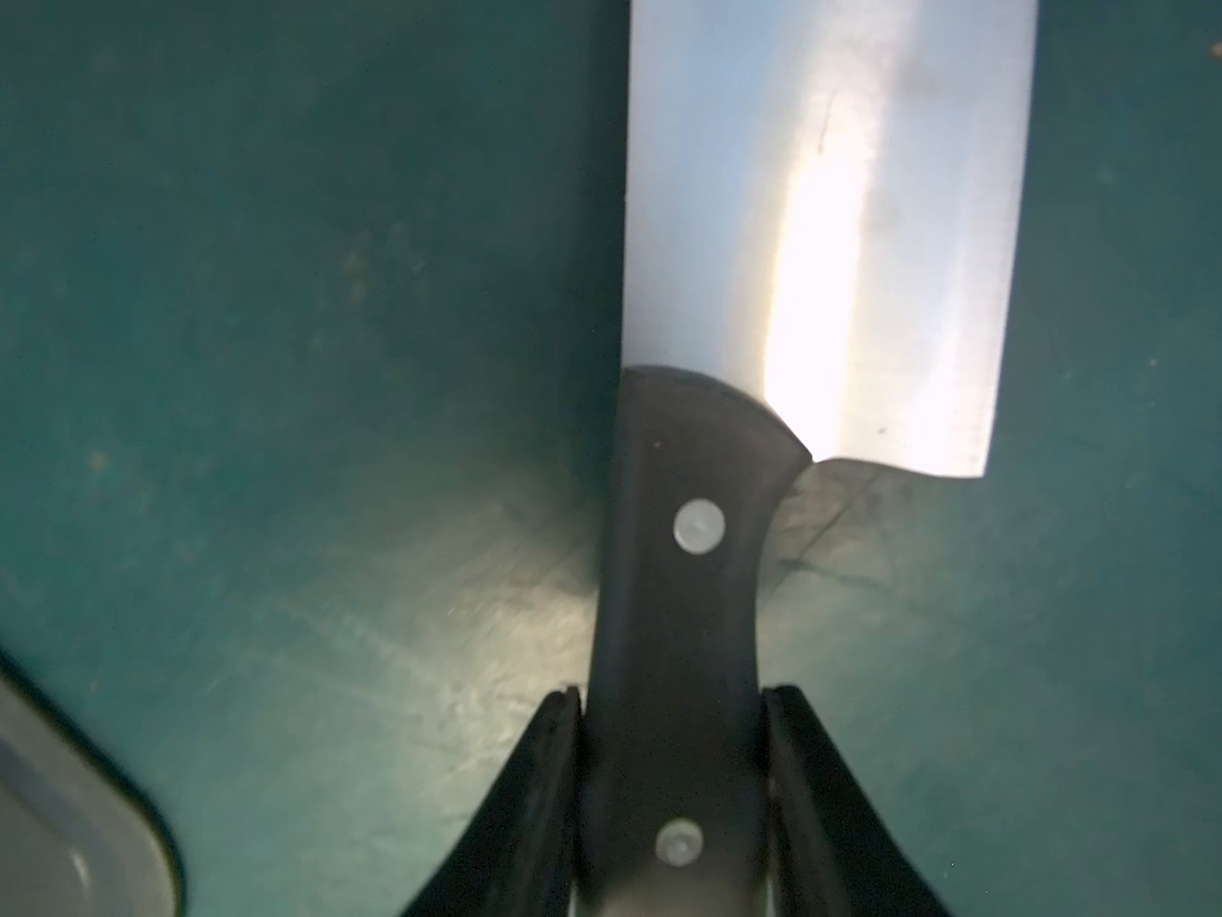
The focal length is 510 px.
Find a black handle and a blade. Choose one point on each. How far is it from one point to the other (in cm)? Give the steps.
Black handle: pixel (673, 759), depth ≈ 6.9 cm
Blade: pixel (831, 122), depth ≈ 8.4 cm
Gap across the image ≈ 9.2 cm
Depth gap = 8.4 - 6.9 = 1.5 cm
Distance = √(gap across the image² + depth gap²) = √(9.2² + 1.5²) = 9.3 cm
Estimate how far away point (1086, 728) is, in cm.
12.9
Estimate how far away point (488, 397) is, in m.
0.106
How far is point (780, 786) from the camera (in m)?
0.070
